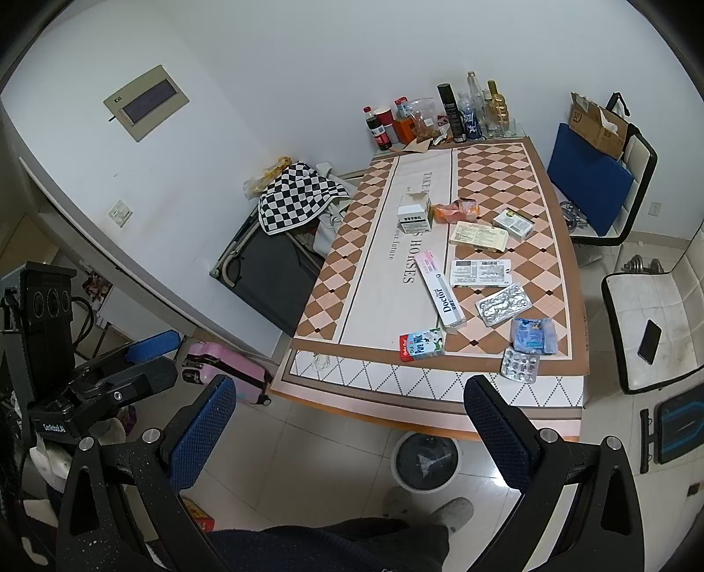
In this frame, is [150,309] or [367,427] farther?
[150,309]

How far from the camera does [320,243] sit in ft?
4.747

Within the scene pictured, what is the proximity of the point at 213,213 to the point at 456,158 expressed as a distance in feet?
3.794

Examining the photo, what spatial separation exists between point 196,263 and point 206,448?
1.313 meters

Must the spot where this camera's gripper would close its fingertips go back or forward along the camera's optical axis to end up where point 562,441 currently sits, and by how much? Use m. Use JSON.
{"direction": "back", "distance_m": 0.072}

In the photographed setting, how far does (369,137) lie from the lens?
119.4cm

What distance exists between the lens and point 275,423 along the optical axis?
142.7 cm

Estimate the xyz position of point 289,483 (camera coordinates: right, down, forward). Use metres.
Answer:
(-0.314, 0.977, 1.177)

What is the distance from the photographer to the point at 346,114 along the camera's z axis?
3.624 ft

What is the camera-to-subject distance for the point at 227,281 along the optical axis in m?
1.239

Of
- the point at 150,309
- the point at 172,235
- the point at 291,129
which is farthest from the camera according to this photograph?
the point at 150,309

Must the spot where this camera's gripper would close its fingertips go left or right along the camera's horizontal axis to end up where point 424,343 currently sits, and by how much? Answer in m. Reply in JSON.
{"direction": "right", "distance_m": 0.151}

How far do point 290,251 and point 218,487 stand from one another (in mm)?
1585

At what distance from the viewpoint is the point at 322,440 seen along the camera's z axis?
1261 millimetres

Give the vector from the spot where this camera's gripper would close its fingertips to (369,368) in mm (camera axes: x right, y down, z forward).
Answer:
(45, 115, 457)

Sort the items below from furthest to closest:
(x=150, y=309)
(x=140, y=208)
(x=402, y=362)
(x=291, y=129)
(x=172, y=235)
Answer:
(x=150, y=309) → (x=291, y=129) → (x=172, y=235) → (x=140, y=208) → (x=402, y=362)

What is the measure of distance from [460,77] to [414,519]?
1870 mm

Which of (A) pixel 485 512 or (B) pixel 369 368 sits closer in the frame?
(B) pixel 369 368

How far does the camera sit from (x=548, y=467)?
4.8cm

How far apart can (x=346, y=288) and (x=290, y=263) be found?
786 mm

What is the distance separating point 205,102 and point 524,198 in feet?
5.085

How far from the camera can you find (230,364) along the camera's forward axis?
4.363ft

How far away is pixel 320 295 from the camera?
2.555 feet

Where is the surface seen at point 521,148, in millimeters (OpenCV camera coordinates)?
(642, -560, 745)

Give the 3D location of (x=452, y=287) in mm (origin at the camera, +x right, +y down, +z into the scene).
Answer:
(240, -28, 599)

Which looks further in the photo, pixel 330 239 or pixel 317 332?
pixel 330 239

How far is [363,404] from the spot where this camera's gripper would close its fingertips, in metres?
0.456
